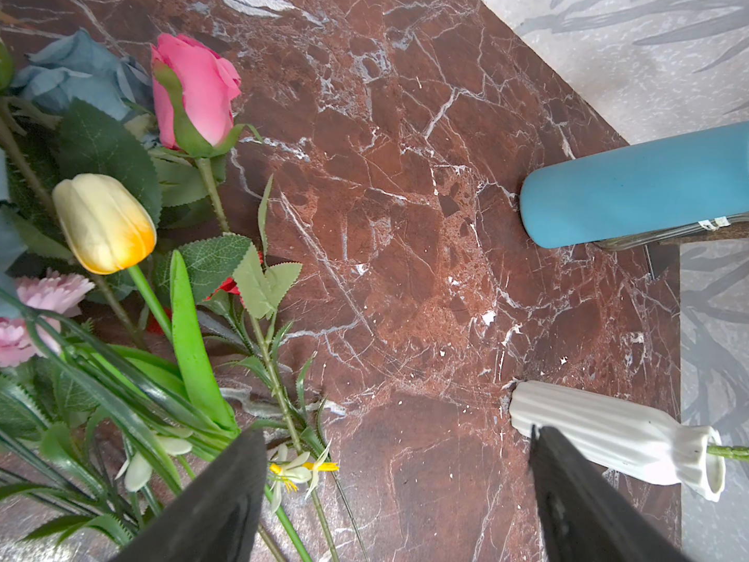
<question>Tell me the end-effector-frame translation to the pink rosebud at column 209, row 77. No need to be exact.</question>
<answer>left 10 cm, up 8 cm, forward 14 cm</answer>
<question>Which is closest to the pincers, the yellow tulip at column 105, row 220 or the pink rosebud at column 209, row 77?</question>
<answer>the yellow tulip</answer>
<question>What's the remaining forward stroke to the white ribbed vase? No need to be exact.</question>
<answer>14 cm</answer>
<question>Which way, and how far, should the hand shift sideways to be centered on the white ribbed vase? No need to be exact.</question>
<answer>right 20 cm</answer>
